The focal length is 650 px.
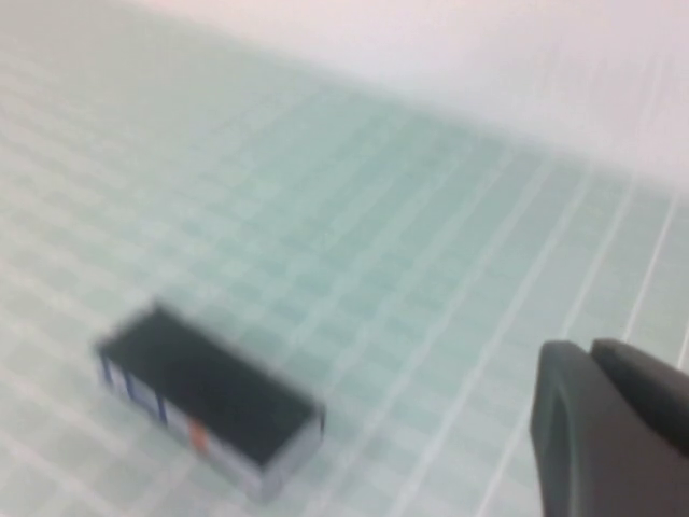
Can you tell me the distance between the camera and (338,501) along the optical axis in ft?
1.560

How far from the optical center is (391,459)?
1.658ft

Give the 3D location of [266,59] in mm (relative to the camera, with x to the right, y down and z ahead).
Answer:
(-117, -327, 1009)

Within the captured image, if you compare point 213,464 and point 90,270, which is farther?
point 90,270

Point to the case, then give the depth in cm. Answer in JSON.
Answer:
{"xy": [205, 401], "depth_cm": 48.9}

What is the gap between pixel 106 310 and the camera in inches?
23.88

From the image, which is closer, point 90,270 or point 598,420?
point 598,420

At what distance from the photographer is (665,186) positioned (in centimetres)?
79.9

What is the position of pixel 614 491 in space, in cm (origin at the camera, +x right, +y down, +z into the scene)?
(3.0, 2.4, 7.2)

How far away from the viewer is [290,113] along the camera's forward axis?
0.899 m

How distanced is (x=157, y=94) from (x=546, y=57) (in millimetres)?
515

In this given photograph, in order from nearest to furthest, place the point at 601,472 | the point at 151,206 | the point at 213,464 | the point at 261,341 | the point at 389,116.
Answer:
the point at 601,472
the point at 213,464
the point at 261,341
the point at 151,206
the point at 389,116

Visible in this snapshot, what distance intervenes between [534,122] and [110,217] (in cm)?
52.9

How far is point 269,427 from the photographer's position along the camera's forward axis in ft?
1.561

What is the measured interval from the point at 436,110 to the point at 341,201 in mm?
239

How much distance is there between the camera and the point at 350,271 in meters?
0.668

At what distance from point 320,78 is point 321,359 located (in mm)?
540

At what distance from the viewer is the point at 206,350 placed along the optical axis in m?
0.527
